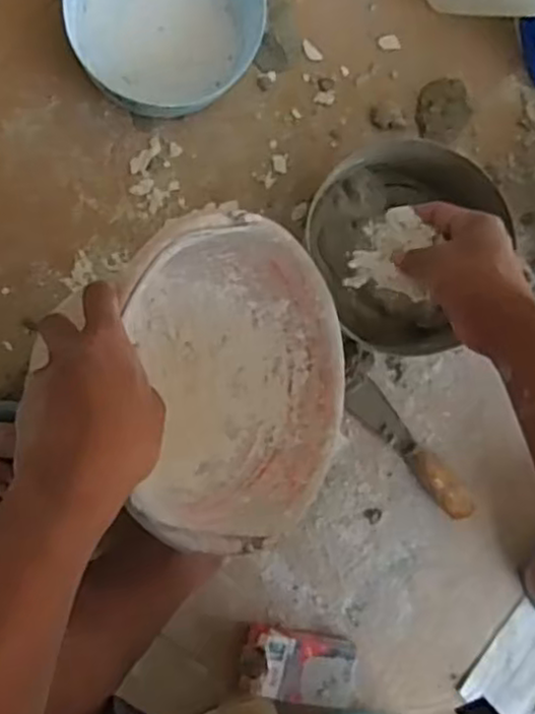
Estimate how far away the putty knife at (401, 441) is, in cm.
69.1
